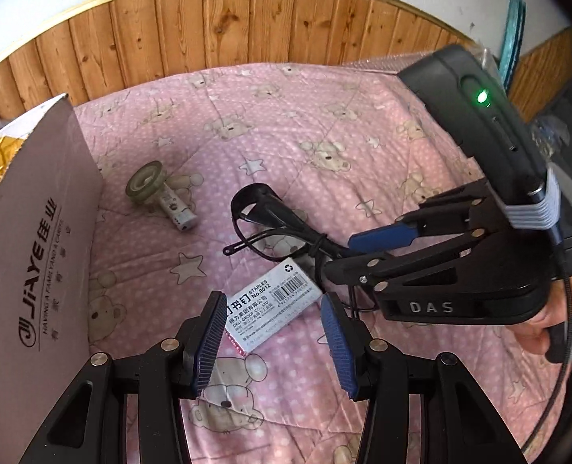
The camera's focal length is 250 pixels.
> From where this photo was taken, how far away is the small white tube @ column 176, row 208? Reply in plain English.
Looks like 0.206 m.
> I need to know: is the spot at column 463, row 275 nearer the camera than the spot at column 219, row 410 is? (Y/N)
Y
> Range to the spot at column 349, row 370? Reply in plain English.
It's roughly 0.071 m from the lens.
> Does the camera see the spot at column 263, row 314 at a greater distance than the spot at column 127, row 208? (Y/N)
N
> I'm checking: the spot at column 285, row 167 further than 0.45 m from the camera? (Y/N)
N
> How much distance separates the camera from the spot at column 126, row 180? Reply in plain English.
I'd say 0.230 m.
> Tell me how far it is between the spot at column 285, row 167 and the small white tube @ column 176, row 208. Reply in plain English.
Approximately 0.122 m.
